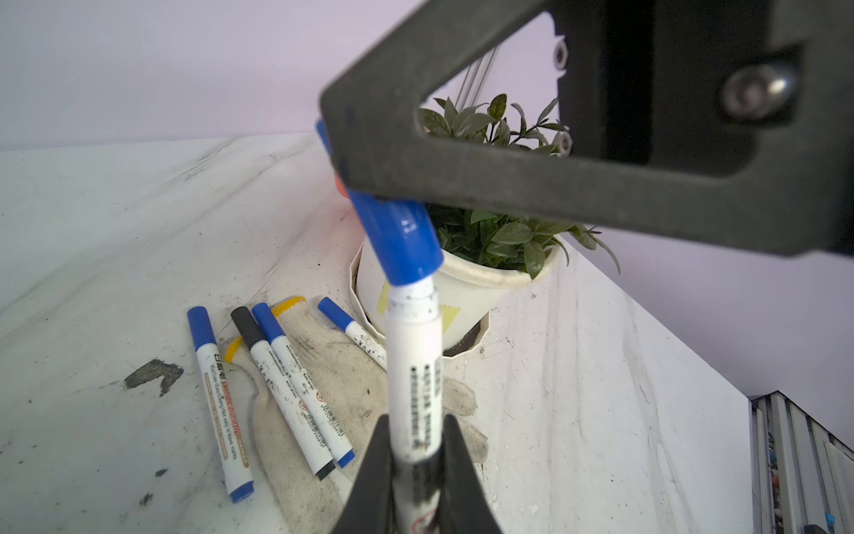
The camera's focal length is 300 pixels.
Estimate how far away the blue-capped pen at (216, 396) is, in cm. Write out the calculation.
True size ≈ 13.7 cm
Edge pixels: (194, 307), (243, 499)
Size in pixels = √((243 - 194)² + (499 - 307)²) = 198 px
Depth = focal length · true size / size in pixels = 300 · 13.7 / 198 = 20.8 cm
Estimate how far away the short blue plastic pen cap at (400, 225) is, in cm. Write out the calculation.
True size ≈ 1.3 cm
Edge pixels: (370, 240), (428, 213)
Size in pixels = √((428 - 370)² + (240 - 213)²) = 64 px
Depth = focal length · true size / size in pixels = 300 · 1.3 / 64 = 6.1 cm
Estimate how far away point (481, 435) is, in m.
0.26
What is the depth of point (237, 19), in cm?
33.4
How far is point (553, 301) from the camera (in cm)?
42.6
